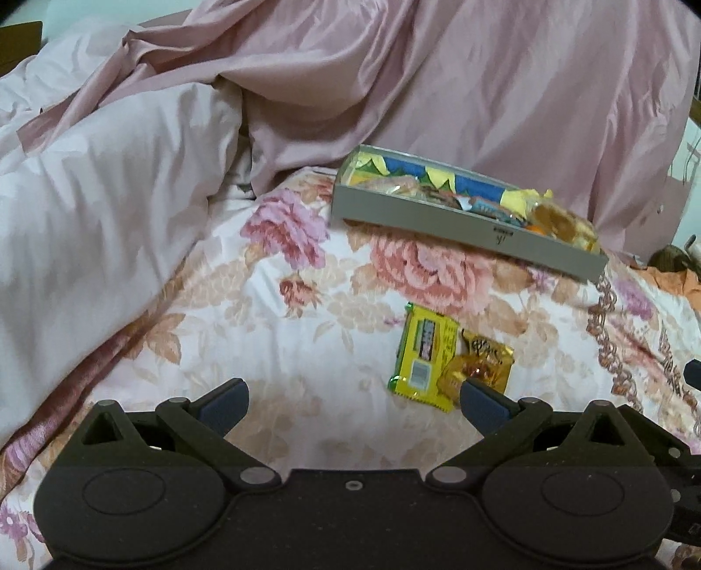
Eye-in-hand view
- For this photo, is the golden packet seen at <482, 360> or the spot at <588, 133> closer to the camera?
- The golden packet seen at <482, 360>
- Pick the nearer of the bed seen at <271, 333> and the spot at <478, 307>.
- The bed seen at <271, 333>
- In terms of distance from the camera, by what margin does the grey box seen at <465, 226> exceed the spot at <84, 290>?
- 15.0 cm
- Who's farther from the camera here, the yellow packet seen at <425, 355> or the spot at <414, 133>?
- The spot at <414, 133>
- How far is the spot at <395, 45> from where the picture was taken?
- 40.4 cm
